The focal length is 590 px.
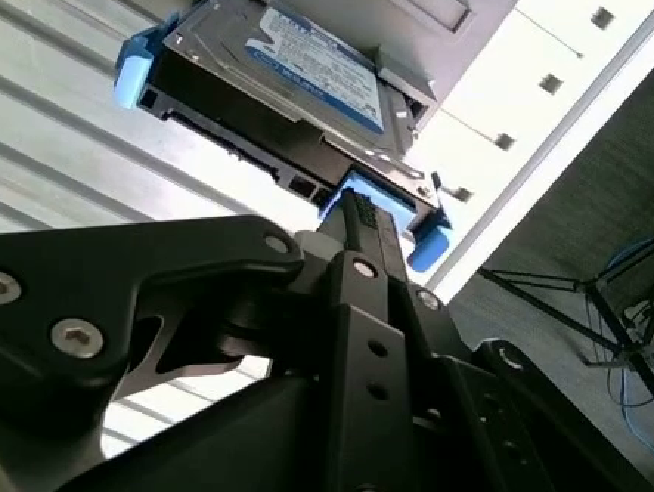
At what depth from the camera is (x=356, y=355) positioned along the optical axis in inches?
3.49

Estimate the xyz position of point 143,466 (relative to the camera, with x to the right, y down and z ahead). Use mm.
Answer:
(-20, 24, 63)

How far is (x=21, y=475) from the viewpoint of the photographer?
0.065 metres

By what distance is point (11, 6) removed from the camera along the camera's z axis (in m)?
0.309

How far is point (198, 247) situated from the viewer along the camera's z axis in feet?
0.329

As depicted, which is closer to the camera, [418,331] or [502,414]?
[502,414]

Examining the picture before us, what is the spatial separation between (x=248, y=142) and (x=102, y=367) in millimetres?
122

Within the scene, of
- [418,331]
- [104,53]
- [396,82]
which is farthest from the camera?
[104,53]

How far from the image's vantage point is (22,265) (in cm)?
7.9

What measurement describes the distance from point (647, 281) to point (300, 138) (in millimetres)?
1361

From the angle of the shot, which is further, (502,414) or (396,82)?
(396,82)

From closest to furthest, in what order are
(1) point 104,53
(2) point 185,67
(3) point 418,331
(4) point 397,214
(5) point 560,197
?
(3) point 418,331 < (2) point 185,67 < (4) point 397,214 < (1) point 104,53 < (5) point 560,197

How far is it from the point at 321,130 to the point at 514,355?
0.095 metres

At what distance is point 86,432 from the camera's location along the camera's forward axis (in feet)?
0.239

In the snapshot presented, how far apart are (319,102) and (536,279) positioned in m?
1.250

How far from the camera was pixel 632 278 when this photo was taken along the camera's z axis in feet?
4.329

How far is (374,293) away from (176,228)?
0.130 ft

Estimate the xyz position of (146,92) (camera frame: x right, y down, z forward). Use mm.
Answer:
(-53, -45, 173)

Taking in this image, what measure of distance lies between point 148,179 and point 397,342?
29.2 cm

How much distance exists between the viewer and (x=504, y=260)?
1.344 metres

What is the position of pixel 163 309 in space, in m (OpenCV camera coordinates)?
(-0.027, 0.010, 0.094)

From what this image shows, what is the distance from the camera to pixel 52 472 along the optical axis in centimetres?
6.7

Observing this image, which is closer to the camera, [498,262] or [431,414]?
[431,414]
